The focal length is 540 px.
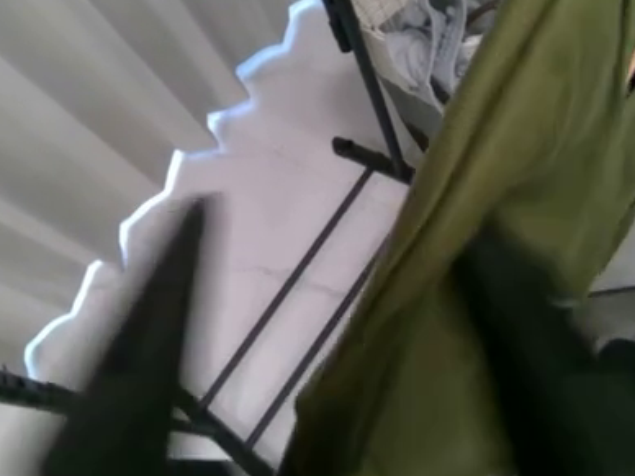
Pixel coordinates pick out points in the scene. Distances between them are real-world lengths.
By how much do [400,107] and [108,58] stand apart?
66.9 centimetres

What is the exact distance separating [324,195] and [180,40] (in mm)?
532

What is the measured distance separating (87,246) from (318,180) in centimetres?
62.2

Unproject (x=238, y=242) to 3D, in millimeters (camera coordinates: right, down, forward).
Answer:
(-203, 12, 1348)

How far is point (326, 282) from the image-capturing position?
1.227m

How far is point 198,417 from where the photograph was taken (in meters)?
1.147

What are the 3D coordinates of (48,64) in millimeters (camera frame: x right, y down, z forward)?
(-571, -368, 1078)

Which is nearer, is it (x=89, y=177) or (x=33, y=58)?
(x=33, y=58)

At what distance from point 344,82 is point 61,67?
72.1 cm

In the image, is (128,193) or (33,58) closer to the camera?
(33,58)

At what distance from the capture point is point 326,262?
4.100 feet

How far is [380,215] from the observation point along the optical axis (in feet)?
4.132

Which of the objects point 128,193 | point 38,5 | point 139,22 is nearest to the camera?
point 38,5

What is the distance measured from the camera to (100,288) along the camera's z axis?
1414mm

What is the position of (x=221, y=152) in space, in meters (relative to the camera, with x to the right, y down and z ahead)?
(-0.271, -0.241, 1.485)

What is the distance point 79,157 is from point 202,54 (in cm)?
41.1

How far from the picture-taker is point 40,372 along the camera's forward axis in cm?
135.4

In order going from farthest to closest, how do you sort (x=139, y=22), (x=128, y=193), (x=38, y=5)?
(x=128, y=193) > (x=139, y=22) > (x=38, y=5)

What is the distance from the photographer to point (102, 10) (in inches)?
43.96

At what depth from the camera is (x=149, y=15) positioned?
120.9 centimetres

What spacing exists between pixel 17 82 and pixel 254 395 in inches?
32.53

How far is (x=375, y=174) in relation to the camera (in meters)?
1.307

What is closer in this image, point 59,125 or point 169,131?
point 59,125
